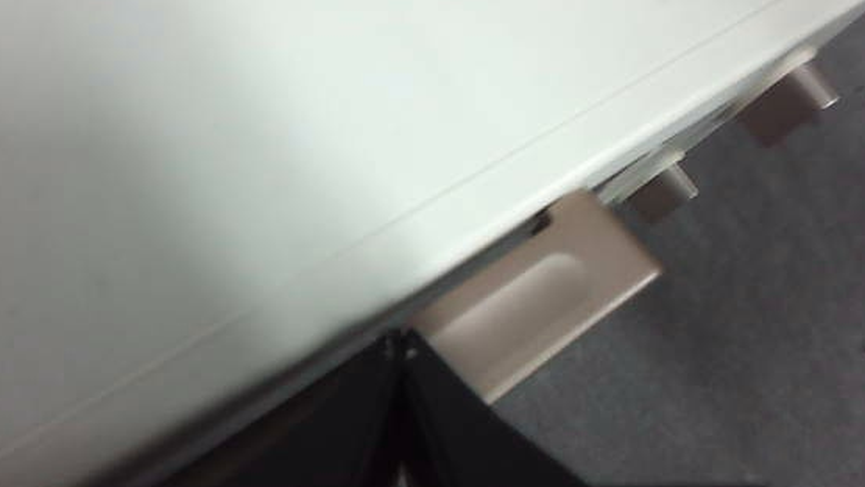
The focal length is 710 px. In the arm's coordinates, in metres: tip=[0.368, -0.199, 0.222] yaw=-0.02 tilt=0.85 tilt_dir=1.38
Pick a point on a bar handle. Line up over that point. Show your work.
Bar handle: at (544, 303)
Going straight down, the gripper lands at: (398, 390)
Gap right in the image ≈ 0.034 m
Gap up in the image ≈ 0.021 m
Image right, in the arm's axes = (cos(yaw), sin(yaw)) = (cos(-0.02), sin(-0.02)) = (1.000, -0.020)
Image up, in the arm's axes = (-sin(yaw), cos(yaw)) = (0.020, 1.000)
Move = gap right · image right + gap up · image up = 0.034 · (1.000, -0.020) + 0.021 · (0.020, 1.000) = (0.034, 0.020) m
Goal = tip + move = (0.368, -0.199) + (0.034, 0.020) = (0.402, -0.179) m
Distance to move = √(0.034² + 0.020²) = 0.039 m
Lined up before moving (within 0.02 m)? 0.039 ≥ 0.02, so no
